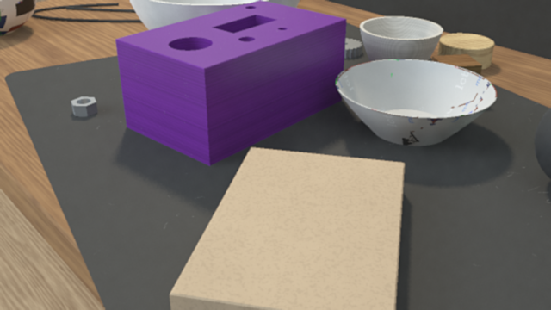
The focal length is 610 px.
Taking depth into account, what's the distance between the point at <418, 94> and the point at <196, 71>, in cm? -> 21
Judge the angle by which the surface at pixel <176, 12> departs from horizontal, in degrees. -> 76
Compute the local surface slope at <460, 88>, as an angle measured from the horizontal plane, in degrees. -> 52
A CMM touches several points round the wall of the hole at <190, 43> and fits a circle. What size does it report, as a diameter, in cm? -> 3
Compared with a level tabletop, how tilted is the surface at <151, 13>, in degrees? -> 72
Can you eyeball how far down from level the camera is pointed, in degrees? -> 28
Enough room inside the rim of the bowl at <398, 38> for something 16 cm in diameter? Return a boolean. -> False
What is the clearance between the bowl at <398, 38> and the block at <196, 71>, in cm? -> 6
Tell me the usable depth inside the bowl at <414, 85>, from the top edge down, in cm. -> 4
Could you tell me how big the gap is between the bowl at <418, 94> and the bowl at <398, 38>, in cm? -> 4
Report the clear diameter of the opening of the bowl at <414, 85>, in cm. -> 12
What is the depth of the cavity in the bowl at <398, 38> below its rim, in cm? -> 4
